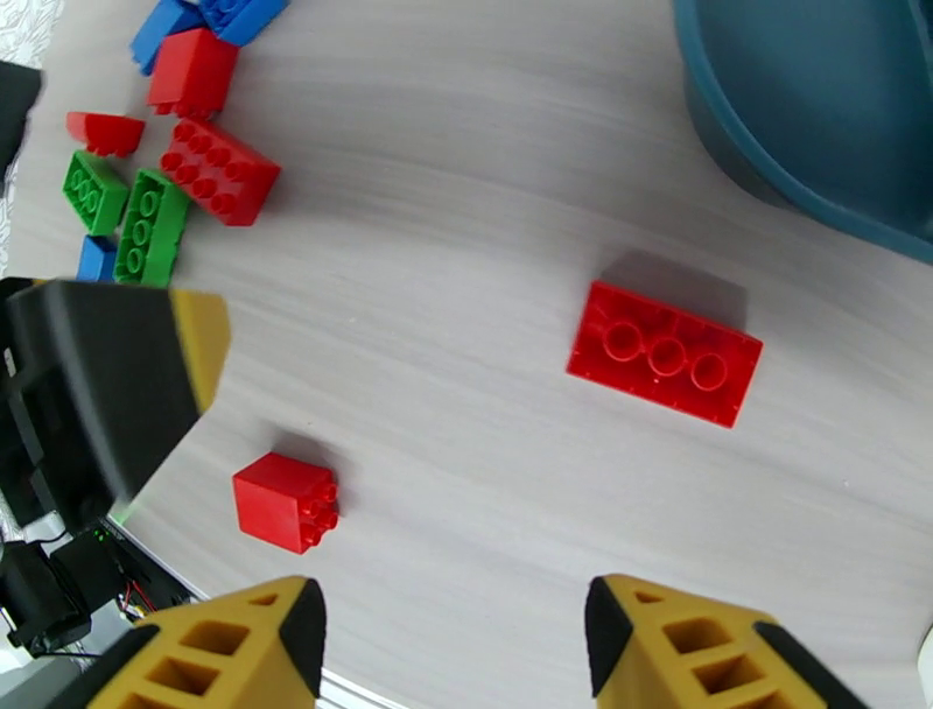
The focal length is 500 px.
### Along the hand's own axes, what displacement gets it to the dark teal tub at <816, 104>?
right: 5.2 inches, up: 4.4 inches and forward: 3.8 inches

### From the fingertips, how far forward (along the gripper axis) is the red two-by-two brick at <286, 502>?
3.5 inches

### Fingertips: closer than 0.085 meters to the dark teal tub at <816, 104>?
no

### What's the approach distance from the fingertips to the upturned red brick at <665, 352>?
3.0 inches

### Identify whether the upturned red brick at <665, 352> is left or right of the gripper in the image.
right

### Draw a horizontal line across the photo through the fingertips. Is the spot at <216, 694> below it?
yes

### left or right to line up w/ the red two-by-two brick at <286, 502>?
left

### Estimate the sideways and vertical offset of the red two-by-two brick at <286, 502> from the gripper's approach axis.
left: 3.1 inches and down: 2.3 inches

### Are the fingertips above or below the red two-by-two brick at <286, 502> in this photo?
below

